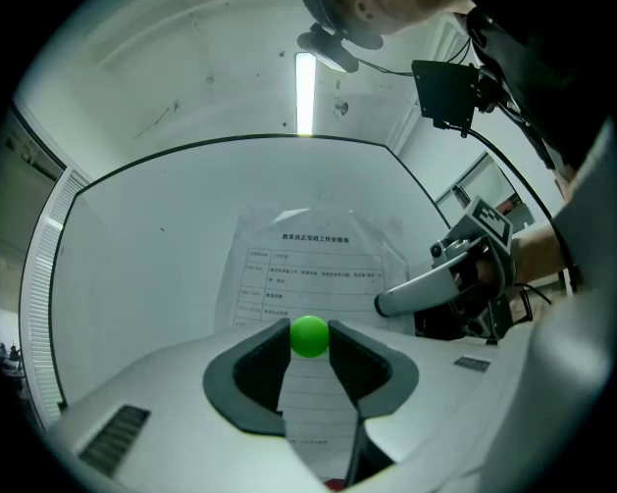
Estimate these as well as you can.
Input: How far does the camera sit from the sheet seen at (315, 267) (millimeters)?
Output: roughly 220 mm
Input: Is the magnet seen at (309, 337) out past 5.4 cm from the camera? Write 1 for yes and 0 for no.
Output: 1
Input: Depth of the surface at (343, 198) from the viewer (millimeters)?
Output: roughly 306 mm
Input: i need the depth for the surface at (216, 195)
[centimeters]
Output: roughly 23.7 cm
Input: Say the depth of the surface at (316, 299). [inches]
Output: roughly 7.6 in
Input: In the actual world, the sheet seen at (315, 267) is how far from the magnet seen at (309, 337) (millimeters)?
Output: roughly 124 mm
